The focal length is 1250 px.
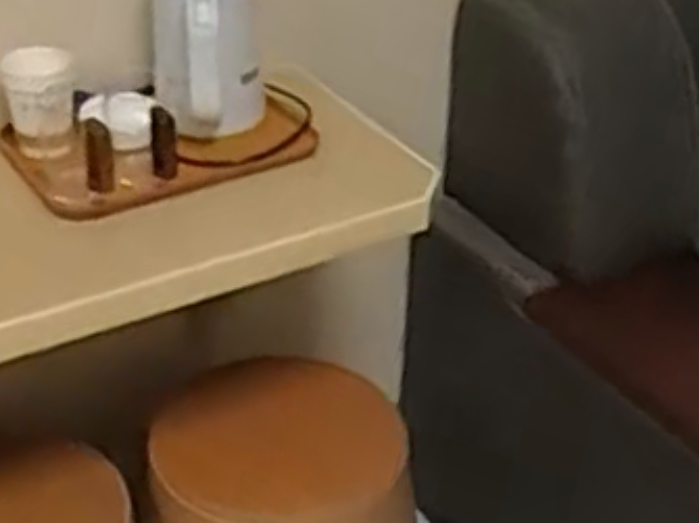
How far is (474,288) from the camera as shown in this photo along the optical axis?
62.68 inches

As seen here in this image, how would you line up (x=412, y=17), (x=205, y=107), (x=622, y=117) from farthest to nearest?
(x=412, y=17) > (x=622, y=117) > (x=205, y=107)

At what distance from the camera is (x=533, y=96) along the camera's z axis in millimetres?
1553

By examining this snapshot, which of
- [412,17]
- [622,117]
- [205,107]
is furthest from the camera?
[412,17]

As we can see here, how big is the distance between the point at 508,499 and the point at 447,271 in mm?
306

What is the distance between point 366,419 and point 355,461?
0.061 m

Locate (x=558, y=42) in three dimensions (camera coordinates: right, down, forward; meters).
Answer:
(0.250, -0.263, 1.491)

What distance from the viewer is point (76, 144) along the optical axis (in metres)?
1.275

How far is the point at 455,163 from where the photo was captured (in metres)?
1.724

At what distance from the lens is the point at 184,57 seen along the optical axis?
126.9cm

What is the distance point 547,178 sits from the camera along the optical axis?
62.98 inches

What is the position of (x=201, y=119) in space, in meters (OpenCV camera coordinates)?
(-0.155, -0.149, 1.300)

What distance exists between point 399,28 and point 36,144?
0.718 meters

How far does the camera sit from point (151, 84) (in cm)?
129.6

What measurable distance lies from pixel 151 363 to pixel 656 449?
25.45 inches

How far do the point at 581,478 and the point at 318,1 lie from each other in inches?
31.62

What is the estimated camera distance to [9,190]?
4.185 ft

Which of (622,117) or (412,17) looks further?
(412,17)

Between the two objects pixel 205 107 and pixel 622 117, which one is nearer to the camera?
pixel 205 107

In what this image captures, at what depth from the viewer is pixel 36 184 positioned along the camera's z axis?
4.084 ft

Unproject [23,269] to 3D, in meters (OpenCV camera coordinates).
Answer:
(-0.329, 0.008, 1.261)

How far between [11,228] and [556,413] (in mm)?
677
